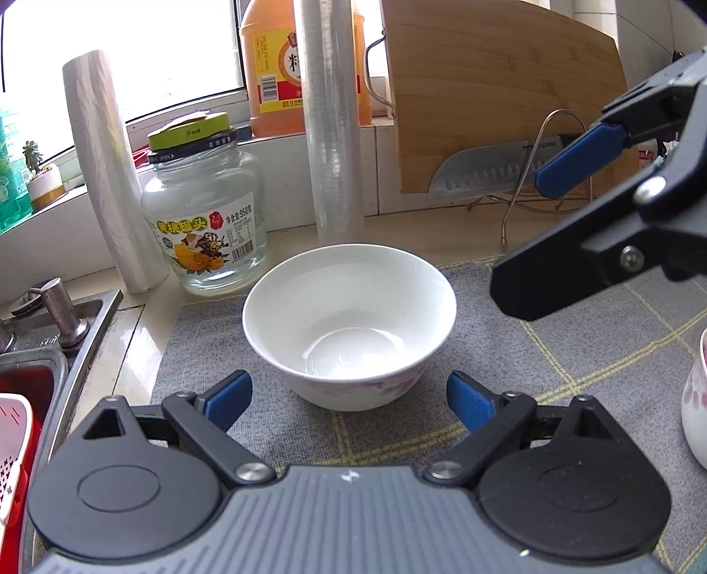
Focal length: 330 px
farther from camera: the grey woven mat at (508, 353) or point (370, 379)? Tell me briefly. Answer: The grey woven mat at (508, 353) is the more distant one.
Which of these is closer to the viewer: point (485, 200) or point (407, 298)? Tell me briefly. Answer: Point (407, 298), I think.
Which is farther from the spot the photo was taken from, point (331, 399) or point (121, 141)? Tell me briefly. Answer: Point (121, 141) lies farther out.
Going by depth from the camera, is point (251, 468) the nearer one relative to point (204, 184)? Write 1 for yes and 0 for no. Answer: 1
What is the direct line distance between point (121, 141) and the grey woven mat at (508, 353) (m)? Tell me briefly. Answer: They're about 0.364 m apart.
